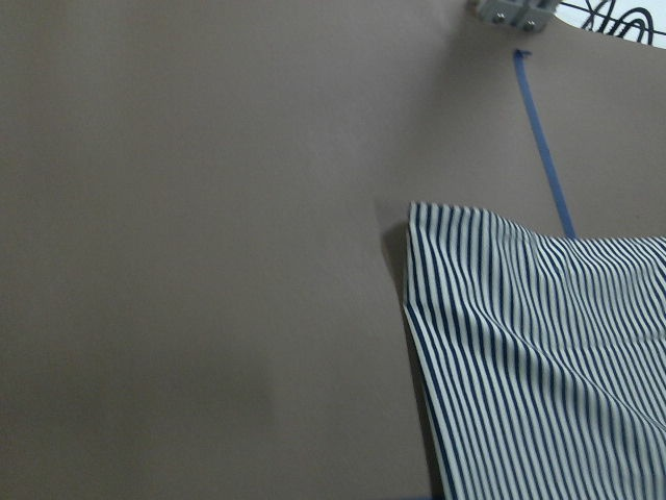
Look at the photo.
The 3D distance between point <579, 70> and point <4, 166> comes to 44.6 cm.
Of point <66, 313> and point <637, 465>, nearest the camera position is point <66, 313>.
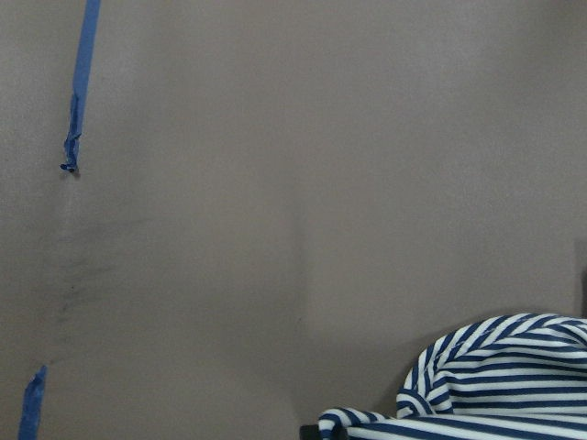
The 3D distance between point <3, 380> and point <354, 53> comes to 26.9 cm.
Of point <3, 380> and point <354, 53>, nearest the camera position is point <3, 380>.
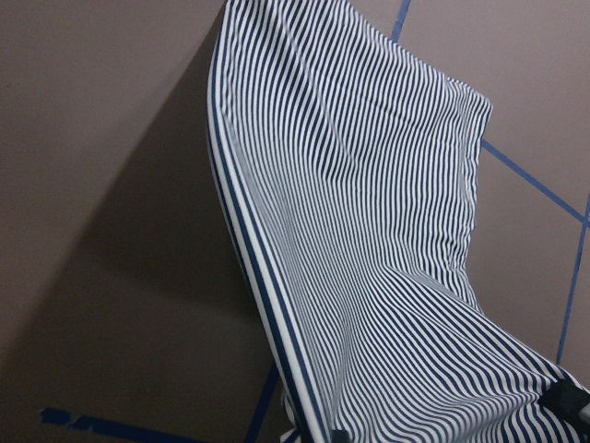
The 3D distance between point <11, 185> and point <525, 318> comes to 59.8 cm.
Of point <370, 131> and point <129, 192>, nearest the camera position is point <129, 192>.
